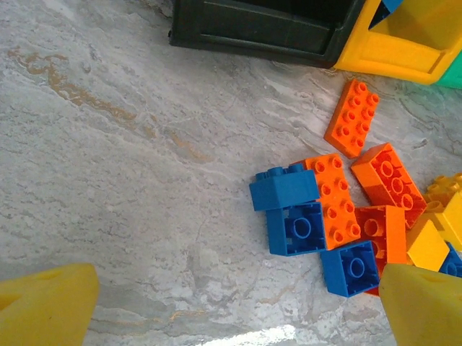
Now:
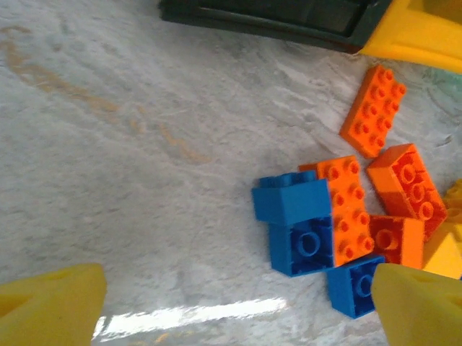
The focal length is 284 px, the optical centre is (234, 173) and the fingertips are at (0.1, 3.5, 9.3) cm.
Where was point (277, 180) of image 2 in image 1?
[270, 172]
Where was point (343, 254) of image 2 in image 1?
[333, 238]
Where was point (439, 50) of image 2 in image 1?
[404, 64]
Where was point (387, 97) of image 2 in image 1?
[363, 105]
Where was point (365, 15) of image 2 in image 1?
[334, 36]
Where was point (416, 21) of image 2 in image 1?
[379, 41]
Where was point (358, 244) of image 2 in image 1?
[346, 229]
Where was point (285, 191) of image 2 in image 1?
[277, 179]
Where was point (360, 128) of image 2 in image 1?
[341, 131]
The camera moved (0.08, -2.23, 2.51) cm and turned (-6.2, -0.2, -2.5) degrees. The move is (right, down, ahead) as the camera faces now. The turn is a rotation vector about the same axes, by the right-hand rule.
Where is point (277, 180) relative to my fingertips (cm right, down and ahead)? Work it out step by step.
Match in image 1: (270, 172)
Lens distortion: small
Without the rotation = (270, 172) rotated by (6.2, 0.2, 2.5) degrees = (272, 143)
Shift in y = 143 - 180 = -37 px
Pixels from centre = 143 - 173 = -30 px
Depth = (focal length * move down - pixels from centre * move ahead) / shift = (284 * (-2.23) - (-30) * 2.51) / (-37) = (-633.32 - (-75.3)) / (-37) = -558.02 / (-37) = 15.1 cm
Right of the camera = (x - centre x) * depth / focal length = (277 - 234) * 15.1 / 284 = 2.3 cm
Down from the camera = (y - centre y) * depth / focal length = (180 - 173) * 15.1 / 284 = 0.4 cm
Offset = (right, down, depth) - fingertips = (2.3, 0.4, 15.1) - (0.1, 3.5, 9.3) = (2.2, -3.1, 5.8) cm
Would the fingertips close on that exact spot? no
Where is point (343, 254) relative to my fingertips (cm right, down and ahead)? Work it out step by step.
Match in image 1: (333, 238)
Lens distortion: small
Without the rotation = (333, 238) rotated by (6.2, 0.2, 2.5) degrees = (330, 211)
Shift in y = 211 - 254 = -43 px
Pixels from centre = 211 - 173 = 38 px
Depth = (focal length * move down - pixels from centre * move ahead) / shift = (284 * (-2.23) - 38 * 2.51) / (-43) = (-633.32 - 95.38) / (-43) = -728.7 / (-43) = 16.9 cm
Right of the camera = (x - centre x) * depth / focal length = (343 - 234) * 16.9 / 284 = 6.5 cm
Down from the camera = (y - centre y) * depth / focal length = (254 - 173) * 16.9 / 284 = 4.8 cm
Offset = (right, down, depth) - fingertips = (6.5, 4.8, 16.9) - (0.1, 3.5, 9.3) = (6.4, 1.3, 7.6) cm
Would the fingertips close on that exact spot? no
